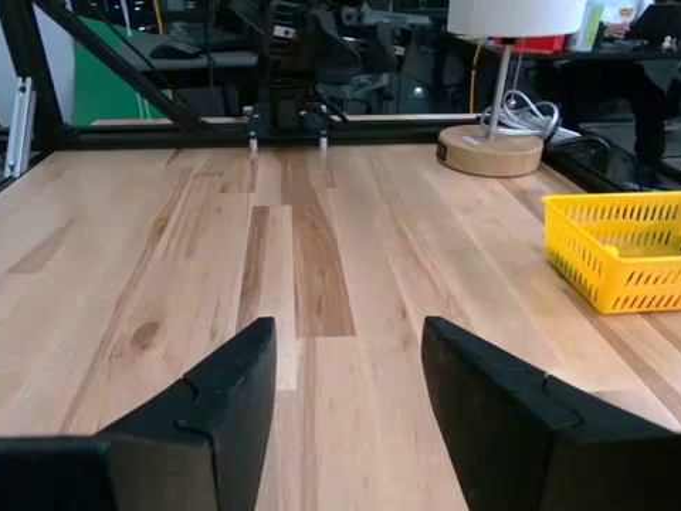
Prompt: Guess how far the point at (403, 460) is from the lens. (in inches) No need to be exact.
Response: 10 inches

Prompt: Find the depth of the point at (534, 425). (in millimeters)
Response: 64 millimeters

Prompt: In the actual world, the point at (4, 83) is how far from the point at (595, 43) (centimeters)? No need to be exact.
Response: 342 centimeters

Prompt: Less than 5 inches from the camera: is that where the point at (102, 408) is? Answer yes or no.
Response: no

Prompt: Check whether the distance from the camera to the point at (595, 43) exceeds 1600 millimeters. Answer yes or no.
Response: yes

